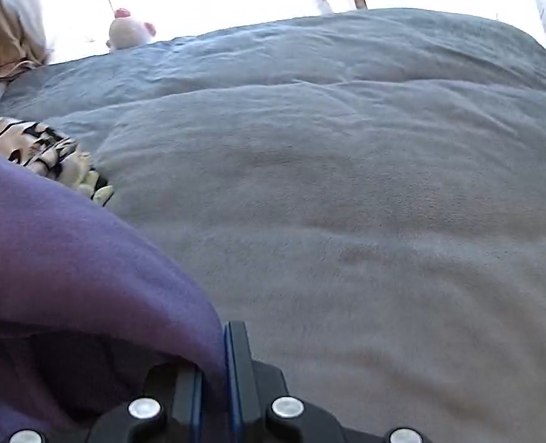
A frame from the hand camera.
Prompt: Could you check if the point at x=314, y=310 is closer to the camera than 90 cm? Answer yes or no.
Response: yes

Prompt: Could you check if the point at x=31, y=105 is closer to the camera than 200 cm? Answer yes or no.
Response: yes

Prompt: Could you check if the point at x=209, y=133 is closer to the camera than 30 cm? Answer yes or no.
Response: no

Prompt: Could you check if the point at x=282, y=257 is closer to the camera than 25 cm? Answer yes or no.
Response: no

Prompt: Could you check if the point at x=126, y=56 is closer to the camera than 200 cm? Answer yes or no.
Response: yes

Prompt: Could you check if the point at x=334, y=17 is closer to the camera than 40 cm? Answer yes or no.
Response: no

